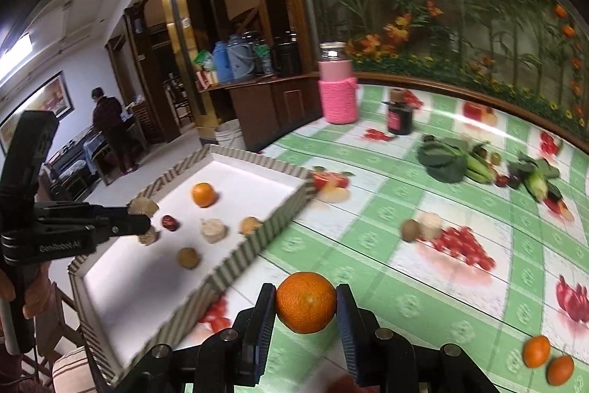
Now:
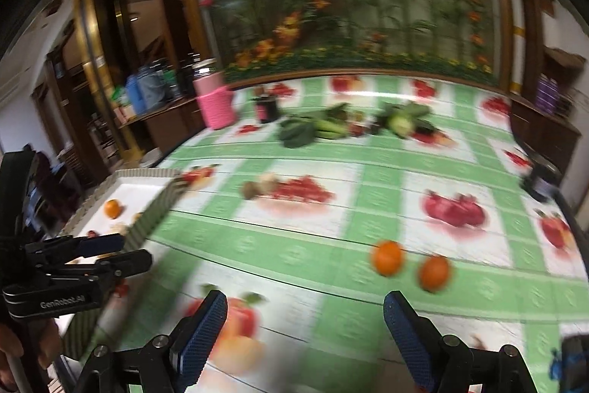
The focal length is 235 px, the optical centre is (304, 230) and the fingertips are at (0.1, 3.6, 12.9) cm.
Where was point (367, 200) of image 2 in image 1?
[519, 276]
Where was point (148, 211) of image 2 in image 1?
[269, 221]
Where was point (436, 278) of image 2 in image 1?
[563, 376]
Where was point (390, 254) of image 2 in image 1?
[542, 350]
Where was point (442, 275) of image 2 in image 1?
[568, 374]
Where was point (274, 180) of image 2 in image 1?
[441, 227]
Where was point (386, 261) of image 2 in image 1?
[538, 357]
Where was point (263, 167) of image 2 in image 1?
[410, 197]
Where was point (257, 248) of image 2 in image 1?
[422, 315]
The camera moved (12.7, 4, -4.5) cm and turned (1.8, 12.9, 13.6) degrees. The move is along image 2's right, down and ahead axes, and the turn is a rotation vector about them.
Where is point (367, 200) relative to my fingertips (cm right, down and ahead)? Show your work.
Match in image 1: (519, 276)
Lens distortion: too large to triangulate
Estimated depth ≈ 26.6 cm
Right of the camera ≈ 7.4 cm
Down from the camera ≈ -3.5 cm
From the fingertips = (right, down, depth) − fingertips = (7.4, -3.5, 26.6) − (0.1, 3.6, 12.9) = (7.3, -7.1, 13.7) cm
Between the fingers? no
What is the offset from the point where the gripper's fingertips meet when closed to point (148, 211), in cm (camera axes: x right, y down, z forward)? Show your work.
Match in image 1: (269, 221)
Lens distortion: too large to triangulate
Estimated depth ≈ 27.3 cm
Right of the camera ≈ -21.6 cm
Down from the camera ≈ -2.5 cm
From the fingertips = (right, down, depth) − fingertips = (-21.6, -2.5, 27.3) − (0.1, 3.6, 12.9) = (-21.7, -6.1, 14.4) cm
Between the fingers? no
